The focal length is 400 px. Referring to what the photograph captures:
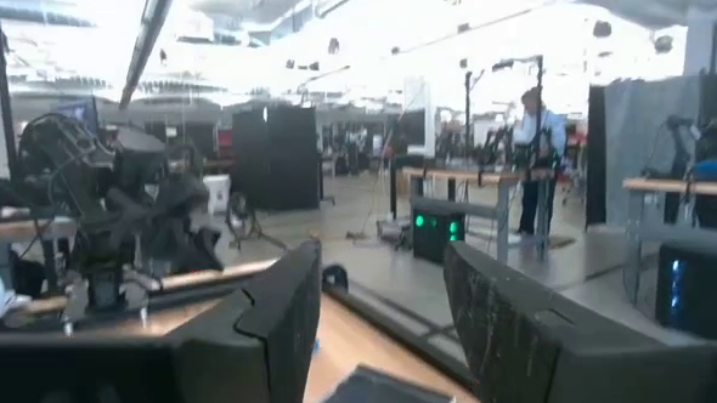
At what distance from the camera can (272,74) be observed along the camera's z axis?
539.4cm

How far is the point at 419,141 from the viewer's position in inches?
185.93

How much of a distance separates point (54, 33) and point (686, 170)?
19.882 ft

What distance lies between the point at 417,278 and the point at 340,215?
1944 millimetres

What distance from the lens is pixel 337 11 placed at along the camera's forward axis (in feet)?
17.329

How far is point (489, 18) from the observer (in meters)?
4.996

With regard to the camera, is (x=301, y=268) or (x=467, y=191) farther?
(x=467, y=191)

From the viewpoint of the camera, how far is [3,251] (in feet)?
4.552

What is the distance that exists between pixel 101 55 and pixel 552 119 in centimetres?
490.3

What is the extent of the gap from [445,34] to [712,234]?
12.365ft

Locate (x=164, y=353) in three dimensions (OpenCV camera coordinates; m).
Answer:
(-0.017, 0.013, 0.034)

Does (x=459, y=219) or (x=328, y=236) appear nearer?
(x=459, y=219)

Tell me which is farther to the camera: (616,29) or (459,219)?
(616,29)

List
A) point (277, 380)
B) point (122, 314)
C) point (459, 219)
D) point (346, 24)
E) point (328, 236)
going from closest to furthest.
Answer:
point (277, 380)
point (122, 314)
point (459, 219)
point (328, 236)
point (346, 24)

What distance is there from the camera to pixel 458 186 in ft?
13.160

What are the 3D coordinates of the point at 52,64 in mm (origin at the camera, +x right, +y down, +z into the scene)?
(-3386, -1514, 4232)

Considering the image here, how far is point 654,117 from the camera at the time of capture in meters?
4.199

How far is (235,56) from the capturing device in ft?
17.162

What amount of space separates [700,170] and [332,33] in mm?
4344

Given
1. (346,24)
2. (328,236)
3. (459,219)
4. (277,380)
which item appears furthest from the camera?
(346,24)

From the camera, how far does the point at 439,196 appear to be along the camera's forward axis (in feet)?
13.457

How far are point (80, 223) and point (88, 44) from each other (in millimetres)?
4870

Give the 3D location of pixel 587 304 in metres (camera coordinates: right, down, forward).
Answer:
(1.603, 0.719, 2.788)
